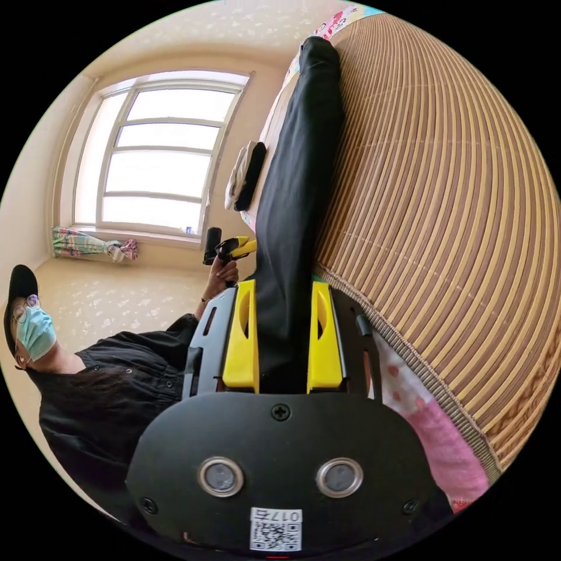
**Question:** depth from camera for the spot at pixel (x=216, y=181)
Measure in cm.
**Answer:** approximately 123.9 cm

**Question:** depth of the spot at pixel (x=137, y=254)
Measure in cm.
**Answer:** approximately 124.2 cm

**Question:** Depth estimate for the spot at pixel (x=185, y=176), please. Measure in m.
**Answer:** approximately 1.242 m

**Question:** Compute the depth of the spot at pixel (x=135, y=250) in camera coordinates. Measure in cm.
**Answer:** approximately 122.6 cm

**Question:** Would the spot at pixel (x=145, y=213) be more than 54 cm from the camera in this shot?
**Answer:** yep

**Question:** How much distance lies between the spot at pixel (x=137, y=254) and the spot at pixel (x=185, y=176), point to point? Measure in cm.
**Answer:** approximately 91.8 cm

